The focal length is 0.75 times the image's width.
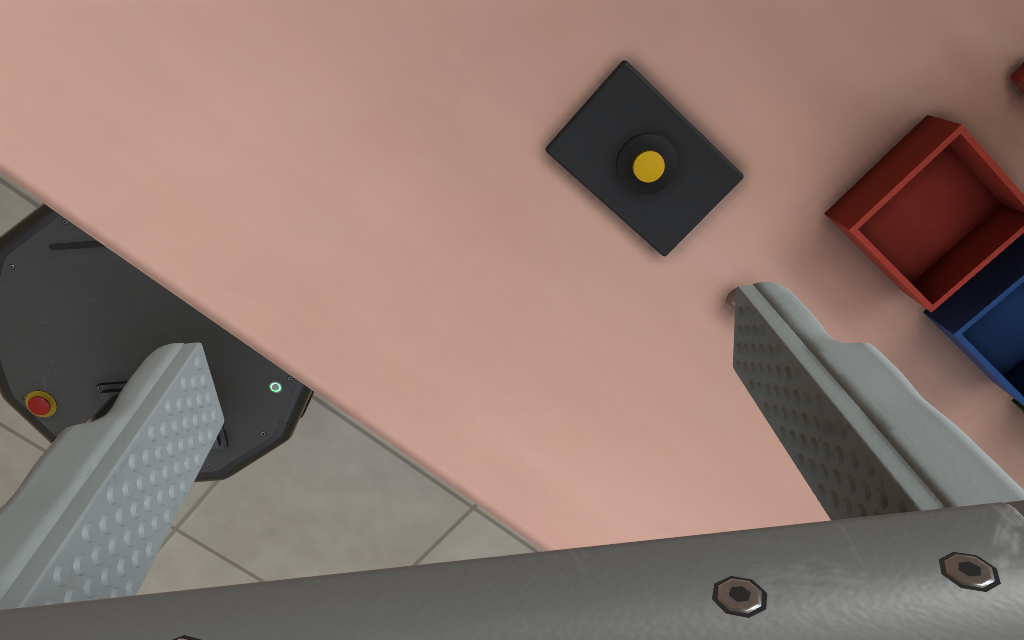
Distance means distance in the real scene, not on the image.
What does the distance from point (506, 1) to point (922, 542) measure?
0.35 meters

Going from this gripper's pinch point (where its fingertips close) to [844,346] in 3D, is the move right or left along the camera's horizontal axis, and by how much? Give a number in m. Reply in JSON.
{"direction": "right", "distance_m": 0.065}

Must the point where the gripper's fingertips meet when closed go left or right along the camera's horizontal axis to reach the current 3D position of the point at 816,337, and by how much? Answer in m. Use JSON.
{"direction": "right", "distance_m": 0.062}

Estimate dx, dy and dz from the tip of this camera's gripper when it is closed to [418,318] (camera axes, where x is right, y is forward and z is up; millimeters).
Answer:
(-45, 276, 8)

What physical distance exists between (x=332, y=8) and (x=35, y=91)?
156 mm

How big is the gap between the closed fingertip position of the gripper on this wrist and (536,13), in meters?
0.27

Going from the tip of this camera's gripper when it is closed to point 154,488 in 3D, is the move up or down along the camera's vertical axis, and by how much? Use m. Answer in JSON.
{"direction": "down", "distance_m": 0.021}

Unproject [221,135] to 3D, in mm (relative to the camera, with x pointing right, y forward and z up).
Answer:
(-150, 396, 95)

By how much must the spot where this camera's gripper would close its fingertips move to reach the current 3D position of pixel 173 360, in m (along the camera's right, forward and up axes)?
(-0.059, -0.012, -0.001)

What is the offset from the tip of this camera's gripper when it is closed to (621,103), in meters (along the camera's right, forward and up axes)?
(0.063, 0.226, 0.117)

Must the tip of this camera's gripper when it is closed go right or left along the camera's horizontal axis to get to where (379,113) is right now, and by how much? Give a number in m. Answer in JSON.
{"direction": "left", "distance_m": 0.060}

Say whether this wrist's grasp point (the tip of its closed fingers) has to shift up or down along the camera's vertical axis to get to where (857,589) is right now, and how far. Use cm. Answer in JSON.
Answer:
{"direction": "down", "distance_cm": 1.7}

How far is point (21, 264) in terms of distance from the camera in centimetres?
113.3

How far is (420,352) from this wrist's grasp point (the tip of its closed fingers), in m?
0.29

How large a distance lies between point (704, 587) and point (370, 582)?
0.103 ft

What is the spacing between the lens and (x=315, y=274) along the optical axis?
427 mm

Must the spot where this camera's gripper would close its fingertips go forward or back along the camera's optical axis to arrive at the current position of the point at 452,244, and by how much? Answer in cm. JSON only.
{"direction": "forward", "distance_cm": 25.9}

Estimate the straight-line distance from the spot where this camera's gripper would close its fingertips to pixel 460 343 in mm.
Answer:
283

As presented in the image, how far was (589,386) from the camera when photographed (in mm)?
460

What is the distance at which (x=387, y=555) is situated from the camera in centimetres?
168.4
